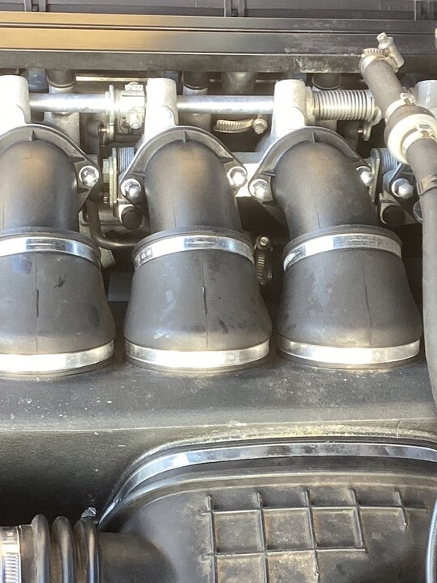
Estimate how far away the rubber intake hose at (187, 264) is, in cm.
73.5
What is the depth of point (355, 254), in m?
0.699
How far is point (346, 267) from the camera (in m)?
0.699
